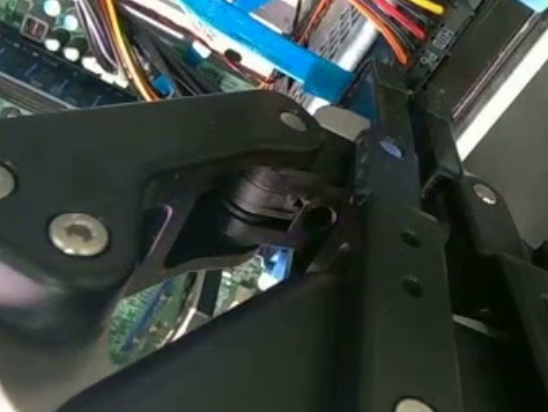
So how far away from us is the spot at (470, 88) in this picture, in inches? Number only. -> 6.5
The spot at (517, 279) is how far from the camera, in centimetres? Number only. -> 9.7
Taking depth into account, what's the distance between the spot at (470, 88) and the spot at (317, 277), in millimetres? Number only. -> 97
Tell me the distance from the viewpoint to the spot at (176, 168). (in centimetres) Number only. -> 9.2
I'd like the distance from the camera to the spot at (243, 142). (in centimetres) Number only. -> 10.3
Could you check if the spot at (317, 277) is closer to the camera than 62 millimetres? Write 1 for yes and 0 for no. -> 0
